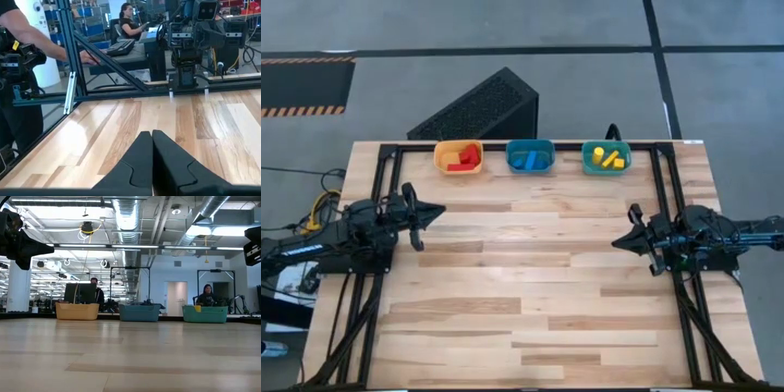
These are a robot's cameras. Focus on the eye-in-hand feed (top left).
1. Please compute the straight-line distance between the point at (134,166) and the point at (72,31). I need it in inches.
Approx. 28.9 in.
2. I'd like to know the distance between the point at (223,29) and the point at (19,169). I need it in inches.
Approx. 20.7 in.
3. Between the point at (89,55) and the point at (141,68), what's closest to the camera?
The point at (89,55).
